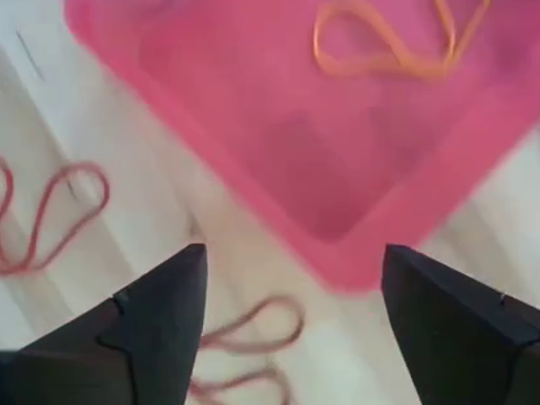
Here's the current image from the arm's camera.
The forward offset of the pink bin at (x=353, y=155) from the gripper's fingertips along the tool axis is 0.145 metres.
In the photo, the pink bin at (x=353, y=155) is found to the right of the gripper.
